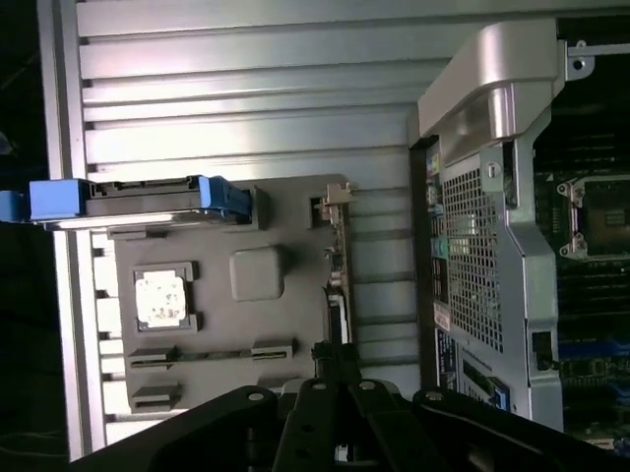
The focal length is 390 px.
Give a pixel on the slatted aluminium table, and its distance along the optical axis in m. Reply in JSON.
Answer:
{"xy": [246, 97], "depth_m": 0.362}

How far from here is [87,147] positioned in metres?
0.366

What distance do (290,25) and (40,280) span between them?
1278 mm

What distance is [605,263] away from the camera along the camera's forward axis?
1.123 ft

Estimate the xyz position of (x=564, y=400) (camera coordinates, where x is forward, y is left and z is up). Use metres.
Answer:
(0.346, -0.226, -0.145)

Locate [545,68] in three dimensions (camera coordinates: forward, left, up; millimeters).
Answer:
(192, -116, 87)

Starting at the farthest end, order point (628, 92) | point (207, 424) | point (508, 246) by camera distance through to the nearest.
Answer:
point (628, 92), point (508, 246), point (207, 424)

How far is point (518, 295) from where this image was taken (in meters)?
0.201

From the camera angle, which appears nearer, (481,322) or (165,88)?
(481,322)

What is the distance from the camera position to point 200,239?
14.05 inches

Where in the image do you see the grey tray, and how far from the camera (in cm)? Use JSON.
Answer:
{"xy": [285, 211], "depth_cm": 35.7}

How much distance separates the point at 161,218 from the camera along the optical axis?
0.213 metres

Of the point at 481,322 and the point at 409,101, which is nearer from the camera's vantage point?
the point at 481,322

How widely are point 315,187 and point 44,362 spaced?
1.336 metres

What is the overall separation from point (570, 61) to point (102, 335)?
1.377 ft

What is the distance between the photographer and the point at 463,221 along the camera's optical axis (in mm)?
270

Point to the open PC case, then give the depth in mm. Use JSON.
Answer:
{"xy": [482, 246], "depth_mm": 241}

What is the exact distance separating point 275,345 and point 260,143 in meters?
0.186

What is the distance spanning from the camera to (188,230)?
0.356 meters

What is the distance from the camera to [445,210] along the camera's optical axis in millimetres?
305
